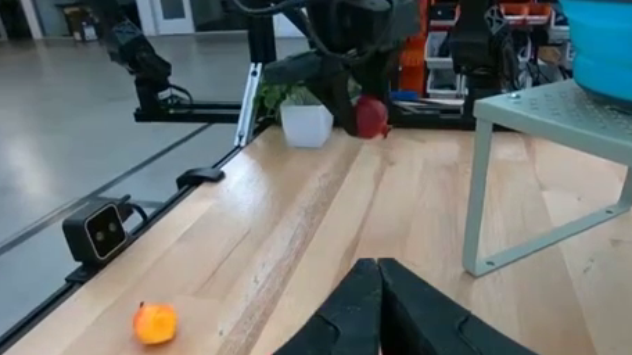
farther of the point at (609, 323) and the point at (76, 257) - the point at (76, 257)
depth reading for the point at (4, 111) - 415 centimeters
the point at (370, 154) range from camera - 64 centimeters
